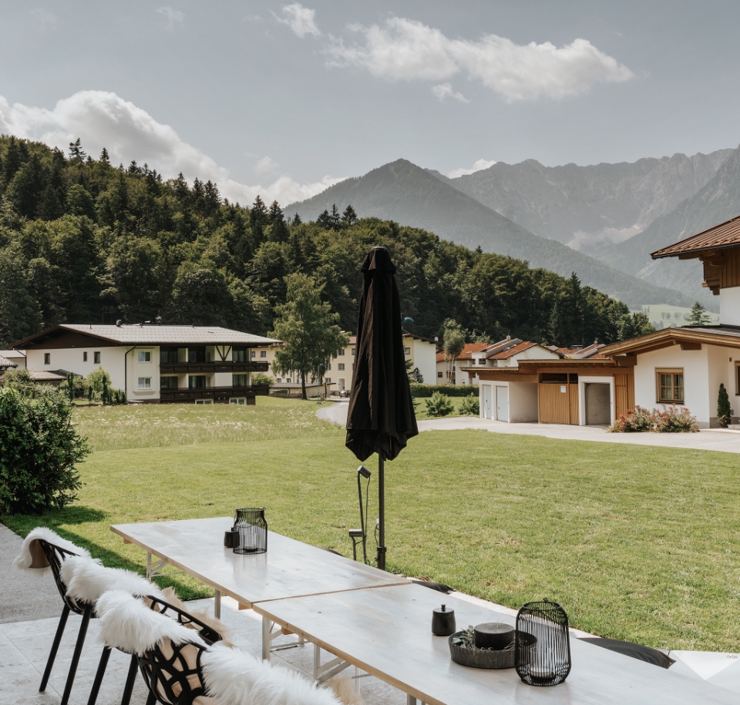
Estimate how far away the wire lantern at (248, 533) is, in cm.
416.8
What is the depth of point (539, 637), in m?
2.25
